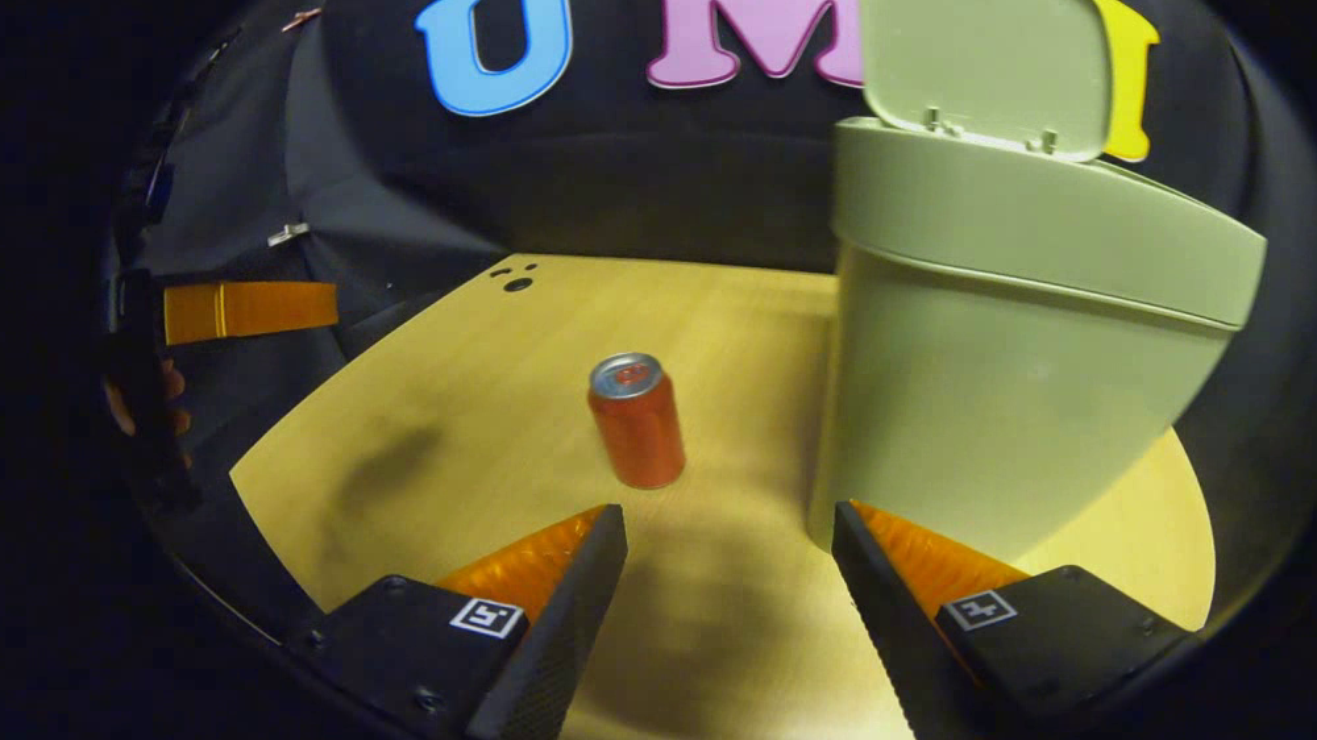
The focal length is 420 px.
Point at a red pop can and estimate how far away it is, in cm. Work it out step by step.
Position in the image: (636, 422)
Edges: (597, 428), (677, 414)
Size in pixels = sqrt((677 - 597)^2 + (428 - 414)^2) = 81 px
Physical size ≈ 6.0 cm
Distance from the camera = focal length * physical size / size in pixels = 420 * 6.0 / 81 = 31.1 cm
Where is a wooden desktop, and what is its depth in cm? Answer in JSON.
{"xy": [470, 439], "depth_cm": 37.8}
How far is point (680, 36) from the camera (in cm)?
38.7
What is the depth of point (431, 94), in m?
0.456
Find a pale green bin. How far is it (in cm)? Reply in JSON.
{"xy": [998, 374], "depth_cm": 12.9}
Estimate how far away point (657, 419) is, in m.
0.293
